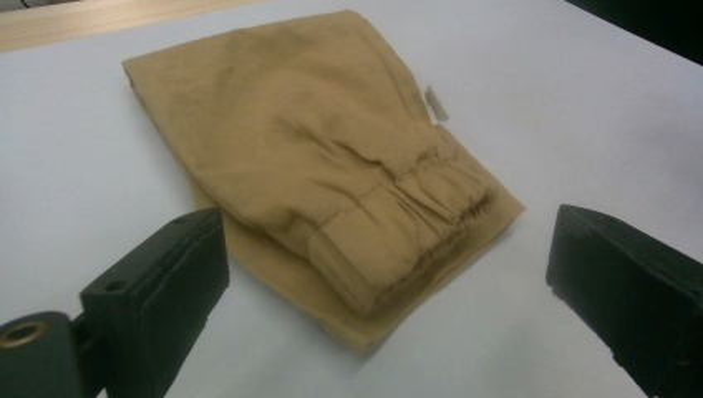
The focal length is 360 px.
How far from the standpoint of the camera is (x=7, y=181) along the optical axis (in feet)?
0.597

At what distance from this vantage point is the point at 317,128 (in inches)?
8.07

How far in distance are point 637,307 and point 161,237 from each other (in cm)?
9.7

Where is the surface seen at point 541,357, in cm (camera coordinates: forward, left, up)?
(16.7, -8.9, -7.4)

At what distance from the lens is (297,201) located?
16.0 cm

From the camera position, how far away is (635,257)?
0.069 m

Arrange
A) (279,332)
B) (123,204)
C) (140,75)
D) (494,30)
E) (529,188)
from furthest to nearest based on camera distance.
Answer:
1. (494,30)
2. (529,188)
3. (140,75)
4. (123,204)
5. (279,332)

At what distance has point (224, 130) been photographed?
20.5 cm

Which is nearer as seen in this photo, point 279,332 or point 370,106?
point 279,332

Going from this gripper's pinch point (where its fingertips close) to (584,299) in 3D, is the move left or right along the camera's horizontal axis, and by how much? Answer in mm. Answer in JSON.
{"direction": "right", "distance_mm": 43}

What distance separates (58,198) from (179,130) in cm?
6.8

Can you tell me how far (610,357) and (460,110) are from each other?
18.1 centimetres

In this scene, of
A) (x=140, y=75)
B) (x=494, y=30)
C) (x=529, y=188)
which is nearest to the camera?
(x=140, y=75)

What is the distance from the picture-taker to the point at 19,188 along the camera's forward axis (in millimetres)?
180

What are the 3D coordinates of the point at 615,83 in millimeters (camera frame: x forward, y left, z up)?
(333, -247, 108)

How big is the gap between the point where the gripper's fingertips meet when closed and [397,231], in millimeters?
38

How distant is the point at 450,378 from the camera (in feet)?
0.511

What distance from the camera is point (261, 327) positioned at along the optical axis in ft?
0.517

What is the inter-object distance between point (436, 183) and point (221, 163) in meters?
0.108

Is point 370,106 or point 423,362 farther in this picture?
point 370,106

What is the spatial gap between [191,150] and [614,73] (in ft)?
1.260

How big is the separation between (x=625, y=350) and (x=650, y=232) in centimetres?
20.5

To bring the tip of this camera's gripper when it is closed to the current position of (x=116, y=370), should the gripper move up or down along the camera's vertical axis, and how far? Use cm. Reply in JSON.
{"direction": "down", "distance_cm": 2.2}

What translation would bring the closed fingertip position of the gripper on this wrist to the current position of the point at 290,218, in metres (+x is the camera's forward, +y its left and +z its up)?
(0.044, 0.036, -0.001)

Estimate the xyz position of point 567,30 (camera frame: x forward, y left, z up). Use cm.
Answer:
(38.7, -23.4, 18.3)

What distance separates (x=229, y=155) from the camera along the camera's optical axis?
0.191 m

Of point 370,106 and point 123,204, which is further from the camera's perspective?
point 370,106
